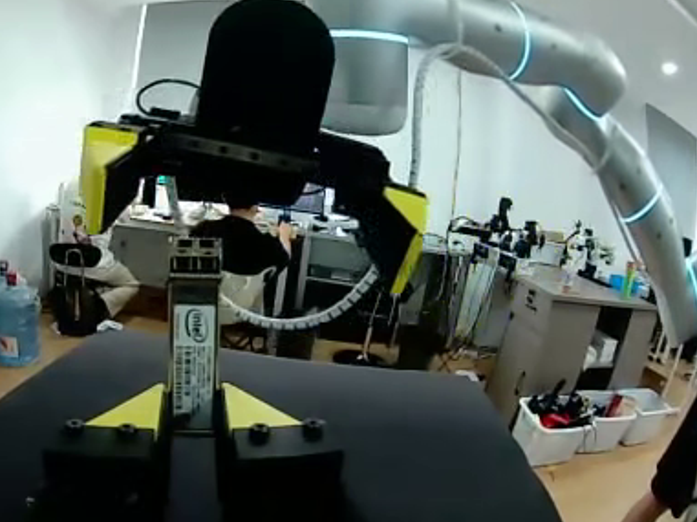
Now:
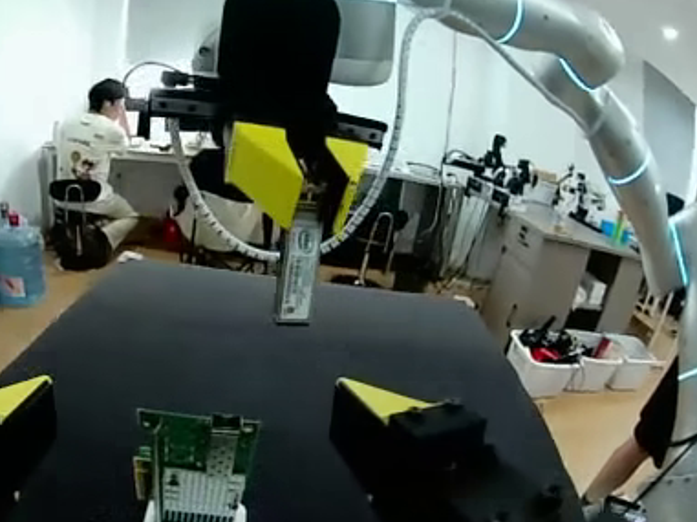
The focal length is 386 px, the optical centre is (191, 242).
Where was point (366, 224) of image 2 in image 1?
[369, 297]
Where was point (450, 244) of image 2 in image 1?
[457, 314]
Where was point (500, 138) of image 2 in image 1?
[506, 200]
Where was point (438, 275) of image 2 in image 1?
[443, 347]
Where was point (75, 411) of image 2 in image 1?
[19, 479]
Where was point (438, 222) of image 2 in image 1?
[444, 292]
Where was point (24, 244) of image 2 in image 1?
[20, 304]
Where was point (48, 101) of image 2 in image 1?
[53, 162]
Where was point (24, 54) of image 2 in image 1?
[33, 113]
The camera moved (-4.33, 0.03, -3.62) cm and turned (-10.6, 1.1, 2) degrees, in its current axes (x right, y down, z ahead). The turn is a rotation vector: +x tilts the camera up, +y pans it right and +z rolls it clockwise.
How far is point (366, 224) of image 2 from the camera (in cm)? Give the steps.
Same point in image 1: (369, 297)
Lens distortion: too large to triangulate
Depth ≈ 203.0 cm
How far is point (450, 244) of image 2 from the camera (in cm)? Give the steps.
Same point in image 1: (457, 314)
Lens distortion: too large to triangulate
Depth ≈ 225.3 cm
